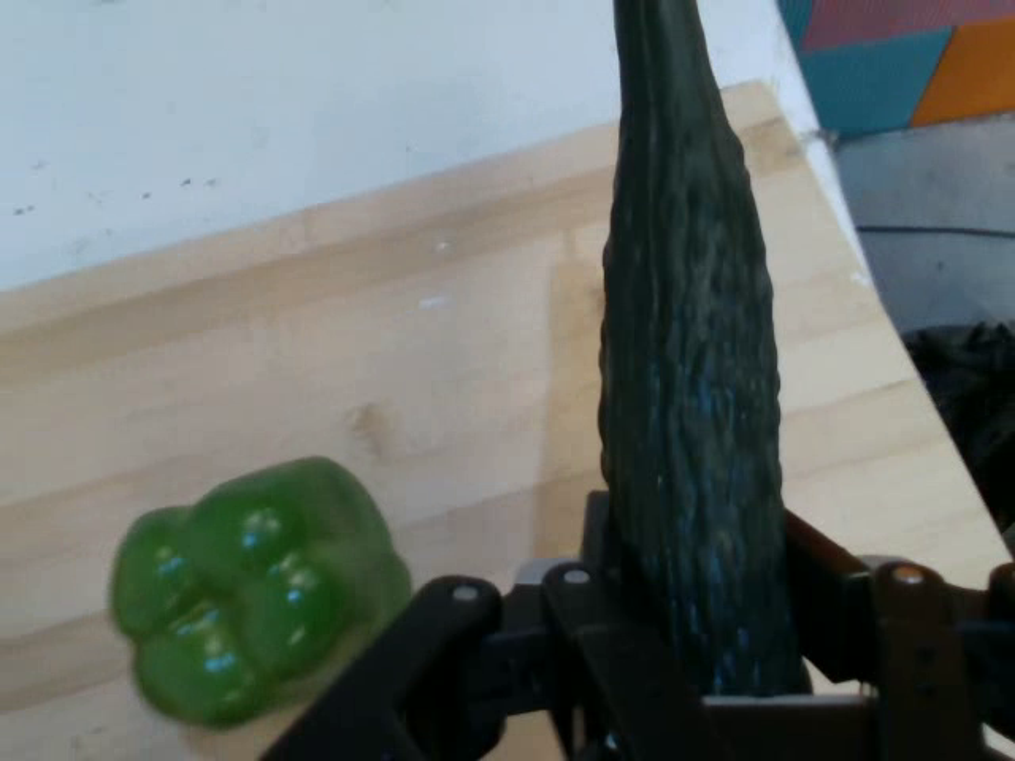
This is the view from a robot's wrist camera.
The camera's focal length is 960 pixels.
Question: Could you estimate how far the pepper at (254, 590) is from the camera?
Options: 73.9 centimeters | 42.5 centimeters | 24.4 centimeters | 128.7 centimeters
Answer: 24.4 centimeters

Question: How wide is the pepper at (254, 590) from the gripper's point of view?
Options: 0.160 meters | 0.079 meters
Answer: 0.079 meters

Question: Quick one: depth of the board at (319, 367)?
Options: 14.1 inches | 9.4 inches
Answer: 14.1 inches

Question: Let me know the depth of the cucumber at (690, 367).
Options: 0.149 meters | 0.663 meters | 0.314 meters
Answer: 0.149 meters

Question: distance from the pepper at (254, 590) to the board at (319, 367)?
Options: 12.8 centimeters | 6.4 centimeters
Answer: 12.8 centimeters

